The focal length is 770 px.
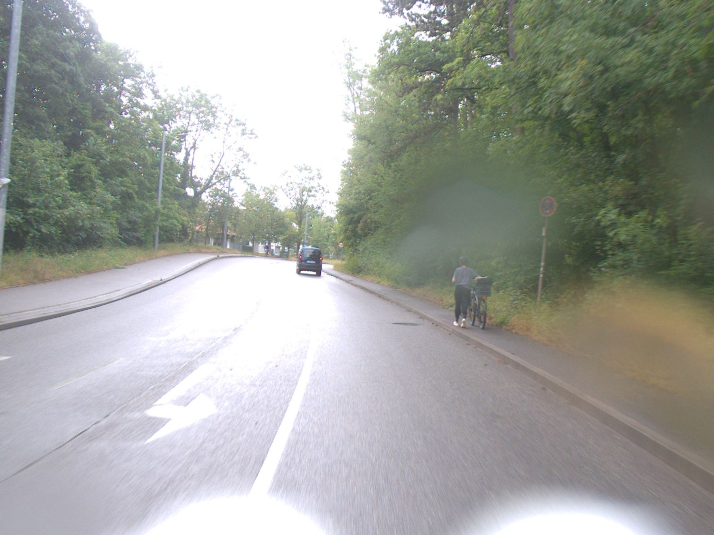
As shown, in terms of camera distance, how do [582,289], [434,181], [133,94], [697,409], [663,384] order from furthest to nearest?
[133,94] → [434,181] → [582,289] → [663,384] → [697,409]

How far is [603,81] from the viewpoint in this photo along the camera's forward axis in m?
12.5

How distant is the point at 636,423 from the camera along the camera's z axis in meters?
7.01

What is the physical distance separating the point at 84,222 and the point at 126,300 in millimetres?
12599

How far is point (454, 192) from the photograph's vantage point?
29.5 metres

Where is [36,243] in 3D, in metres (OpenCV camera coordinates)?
(-13.48, -0.97, 33.08)

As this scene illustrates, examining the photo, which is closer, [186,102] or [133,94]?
[133,94]

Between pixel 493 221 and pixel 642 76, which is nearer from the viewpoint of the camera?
pixel 642 76

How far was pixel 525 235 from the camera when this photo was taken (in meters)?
18.6

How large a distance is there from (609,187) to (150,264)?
3282cm

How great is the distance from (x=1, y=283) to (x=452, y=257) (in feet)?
47.8

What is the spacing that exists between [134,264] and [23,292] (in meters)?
20.0

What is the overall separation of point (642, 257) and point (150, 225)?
46.2 metres

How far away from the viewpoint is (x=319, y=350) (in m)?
13.5

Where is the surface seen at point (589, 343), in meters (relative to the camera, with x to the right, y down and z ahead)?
(4.05, 1.26, 13.23)

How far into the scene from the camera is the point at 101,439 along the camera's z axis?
22.5 feet

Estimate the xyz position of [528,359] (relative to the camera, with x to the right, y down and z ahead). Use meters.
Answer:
(2.66, 1.36, 11.82)

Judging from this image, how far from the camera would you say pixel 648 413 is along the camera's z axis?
7442 mm

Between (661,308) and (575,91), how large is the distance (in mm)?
3768

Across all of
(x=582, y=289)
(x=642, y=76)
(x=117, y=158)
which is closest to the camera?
(x=642, y=76)

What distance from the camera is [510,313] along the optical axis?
1824cm

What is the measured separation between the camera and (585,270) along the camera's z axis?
58.1 feet

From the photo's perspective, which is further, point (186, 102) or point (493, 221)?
point (186, 102)
